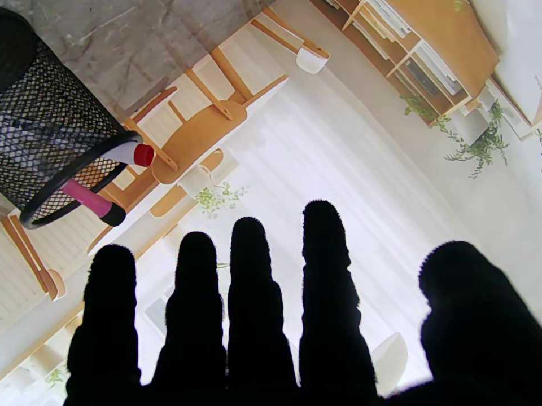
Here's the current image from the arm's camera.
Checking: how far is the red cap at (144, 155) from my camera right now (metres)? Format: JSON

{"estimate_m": 0.189}

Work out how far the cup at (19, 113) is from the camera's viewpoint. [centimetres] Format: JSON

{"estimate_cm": 17.8}

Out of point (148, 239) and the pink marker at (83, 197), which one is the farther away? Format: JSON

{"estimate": "point (148, 239)"}

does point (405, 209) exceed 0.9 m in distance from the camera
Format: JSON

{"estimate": false}

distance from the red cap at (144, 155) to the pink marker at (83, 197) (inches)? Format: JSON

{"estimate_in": 2.7}

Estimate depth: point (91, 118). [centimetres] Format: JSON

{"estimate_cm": 18.6}

